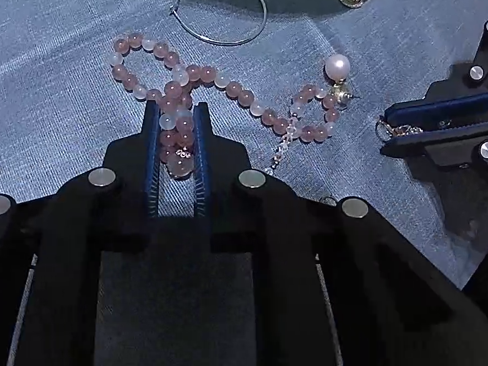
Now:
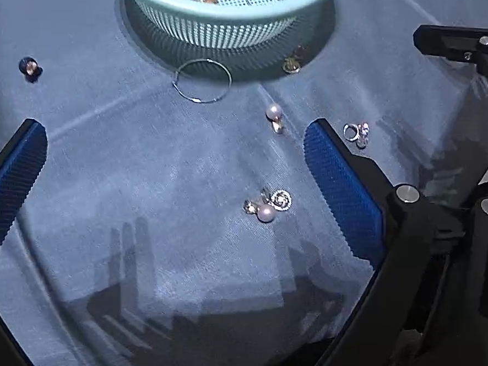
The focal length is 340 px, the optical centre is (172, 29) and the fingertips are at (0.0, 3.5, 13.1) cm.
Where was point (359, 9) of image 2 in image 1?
out of view
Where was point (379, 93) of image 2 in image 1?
[459, 48]
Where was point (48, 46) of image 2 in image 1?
out of view
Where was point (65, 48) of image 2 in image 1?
out of view
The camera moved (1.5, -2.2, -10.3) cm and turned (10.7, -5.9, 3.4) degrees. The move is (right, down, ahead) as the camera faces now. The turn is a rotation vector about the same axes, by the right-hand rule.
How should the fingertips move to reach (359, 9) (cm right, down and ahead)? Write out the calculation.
Match in image 1: out of view, so can't triangulate
Depth ≈ 28.8 cm
Right of the camera ≈ 17.8 cm
Down from the camera ≈ -1.9 cm
Offset = (right, down, depth) − fingertips = (17.8, -1.9, 28.8) − (0.0, 3.5, 13.1) = (17.8, -5.4, 15.7) cm
Would closing now pinch that exact spot? no
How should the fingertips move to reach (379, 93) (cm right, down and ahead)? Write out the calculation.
Match in image 1: (459, 48)
Lens distortion: too large to triangulate
Depth ≈ 22.7 cm
Right of the camera ≈ 16.2 cm
Down from the camera ≈ 5.1 cm
Offset = (right, down, depth) − fingertips = (16.2, 5.1, 22.7) − (0.0, 3.5, 13.1) = (16.2, 1.6, 9.6) cm
Would closing now pinch that exact spot? no
